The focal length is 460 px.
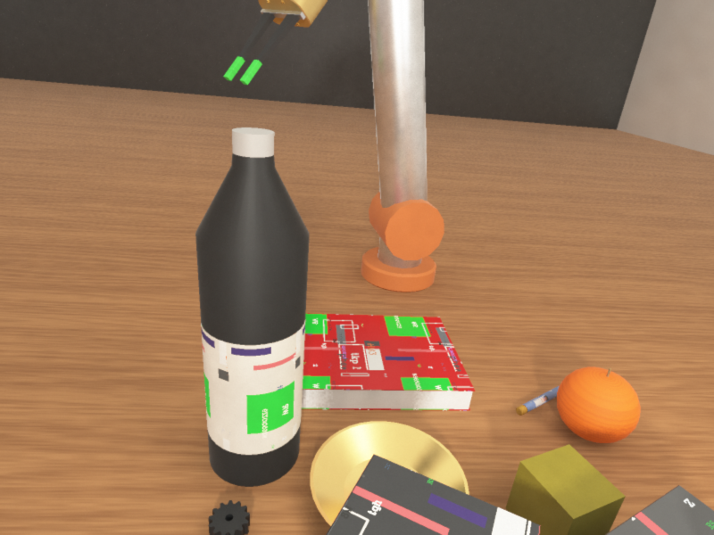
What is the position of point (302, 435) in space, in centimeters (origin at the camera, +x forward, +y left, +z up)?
(48.9, 5.8, -17.7)

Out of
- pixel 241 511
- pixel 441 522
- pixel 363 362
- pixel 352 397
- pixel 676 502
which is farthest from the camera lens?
pixel 363 362

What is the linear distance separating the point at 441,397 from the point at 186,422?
0.922ft

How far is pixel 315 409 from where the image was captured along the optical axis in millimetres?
526

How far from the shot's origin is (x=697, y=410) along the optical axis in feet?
1.913

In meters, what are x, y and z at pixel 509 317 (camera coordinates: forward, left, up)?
(0.760, -0.249, -0.082)

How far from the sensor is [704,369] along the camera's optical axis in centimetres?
67.0

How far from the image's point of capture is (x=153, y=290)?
0.741m

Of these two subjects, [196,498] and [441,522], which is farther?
[196,498]

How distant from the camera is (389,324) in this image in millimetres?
652

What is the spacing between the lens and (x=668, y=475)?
1.581ft

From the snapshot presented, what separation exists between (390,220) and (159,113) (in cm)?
215.5

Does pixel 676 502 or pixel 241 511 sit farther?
pixel 241 511

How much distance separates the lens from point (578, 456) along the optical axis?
0.416 m

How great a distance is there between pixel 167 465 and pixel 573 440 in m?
0.427

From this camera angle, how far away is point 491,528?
0.187m

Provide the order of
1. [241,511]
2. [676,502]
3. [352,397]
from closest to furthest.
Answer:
[676,502], [241,511], [352,397]

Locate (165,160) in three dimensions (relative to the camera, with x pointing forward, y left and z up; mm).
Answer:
(1526, 628, 350)

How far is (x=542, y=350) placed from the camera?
2.224 ft

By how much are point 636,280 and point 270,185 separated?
0.884 metres

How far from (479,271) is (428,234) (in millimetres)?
198

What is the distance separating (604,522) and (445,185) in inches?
49.62
